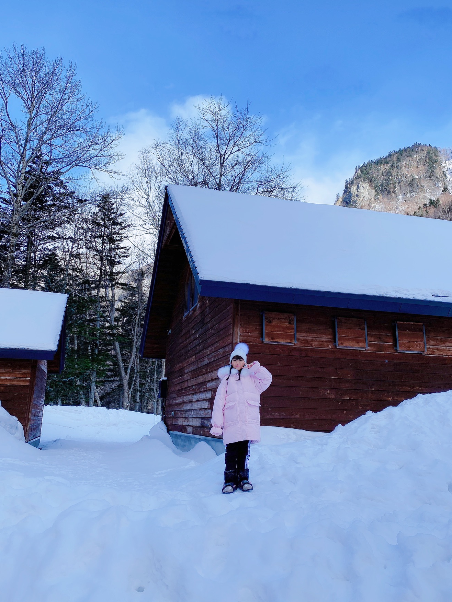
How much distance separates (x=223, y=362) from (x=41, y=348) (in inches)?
193

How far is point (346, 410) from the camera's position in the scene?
8.08m

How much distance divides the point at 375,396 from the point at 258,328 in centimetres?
247

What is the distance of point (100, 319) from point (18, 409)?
61.1ft

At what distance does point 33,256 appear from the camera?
78.8 feet

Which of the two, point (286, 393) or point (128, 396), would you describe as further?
point (128, 396)

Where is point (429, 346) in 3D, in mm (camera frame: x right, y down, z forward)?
(3867, 861, 8779)

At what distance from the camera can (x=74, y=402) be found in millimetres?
33252

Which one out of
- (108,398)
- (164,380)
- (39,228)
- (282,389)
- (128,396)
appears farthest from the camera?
(108,398)

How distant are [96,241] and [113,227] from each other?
1.59 m

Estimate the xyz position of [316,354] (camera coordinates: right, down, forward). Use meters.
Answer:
(1.58, 0.93, 8.11)

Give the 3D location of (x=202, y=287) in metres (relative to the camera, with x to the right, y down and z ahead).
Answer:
(-0.36, -0.21, 7.02)

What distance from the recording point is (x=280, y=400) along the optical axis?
777 centimetres

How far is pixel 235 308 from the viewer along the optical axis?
310 inches

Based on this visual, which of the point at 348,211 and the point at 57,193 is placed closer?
the point at 348,211

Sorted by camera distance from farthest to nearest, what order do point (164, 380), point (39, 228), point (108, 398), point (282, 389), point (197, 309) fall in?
point (108, 398) > point (39, 228) > point (164, 380) > point (197, 309) > point (282, 389)

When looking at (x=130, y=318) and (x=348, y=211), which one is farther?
(x=130, y=318)

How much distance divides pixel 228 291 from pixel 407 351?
3797 mm

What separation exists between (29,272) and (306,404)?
62.8 ft

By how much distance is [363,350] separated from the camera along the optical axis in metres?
8.38

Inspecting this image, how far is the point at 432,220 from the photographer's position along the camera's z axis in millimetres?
12828

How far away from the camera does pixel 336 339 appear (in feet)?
27.1

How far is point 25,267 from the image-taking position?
22798 mm
